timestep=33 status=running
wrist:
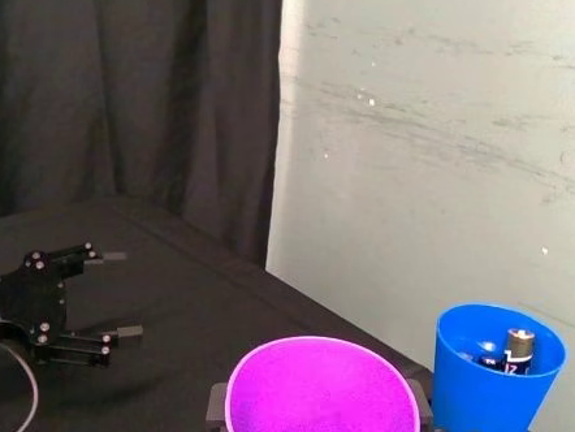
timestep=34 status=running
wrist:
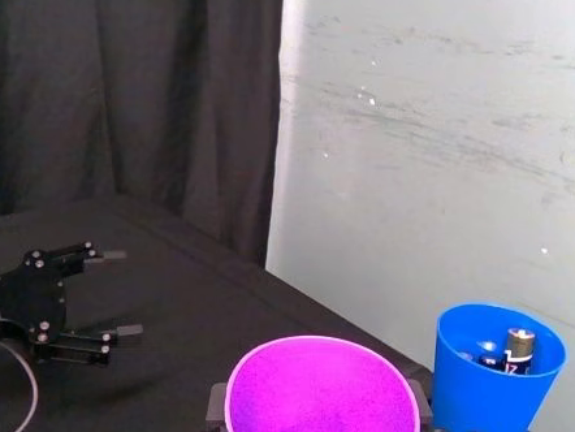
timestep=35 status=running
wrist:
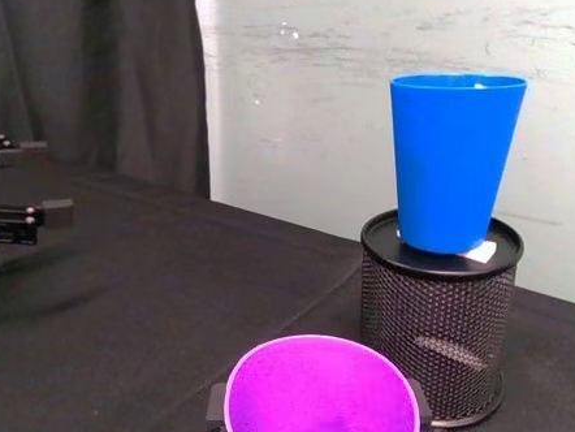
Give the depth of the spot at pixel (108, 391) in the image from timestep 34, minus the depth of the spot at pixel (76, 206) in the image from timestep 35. -17.4 cm
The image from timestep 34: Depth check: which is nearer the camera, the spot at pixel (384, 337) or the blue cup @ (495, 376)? the blue cup @ (495, 376)
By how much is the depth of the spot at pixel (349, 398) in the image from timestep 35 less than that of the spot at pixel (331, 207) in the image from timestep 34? 80.8 cm
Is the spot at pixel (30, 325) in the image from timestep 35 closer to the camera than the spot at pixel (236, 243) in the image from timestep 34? yes
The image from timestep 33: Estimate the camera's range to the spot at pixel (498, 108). about 70.6 cm
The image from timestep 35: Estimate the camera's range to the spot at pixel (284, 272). about 45.9 cm
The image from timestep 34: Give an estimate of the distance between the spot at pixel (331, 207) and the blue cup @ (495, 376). about 74.0 cm
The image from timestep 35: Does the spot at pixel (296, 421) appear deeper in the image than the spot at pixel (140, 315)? no
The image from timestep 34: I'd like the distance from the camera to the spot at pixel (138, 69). about 82.0 cm
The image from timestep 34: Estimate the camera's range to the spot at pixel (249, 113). about 94.0 cm
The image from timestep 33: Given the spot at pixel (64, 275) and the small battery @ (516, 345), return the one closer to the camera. the small battery @ (516, 345)
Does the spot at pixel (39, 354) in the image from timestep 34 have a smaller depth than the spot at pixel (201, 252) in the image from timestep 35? yes
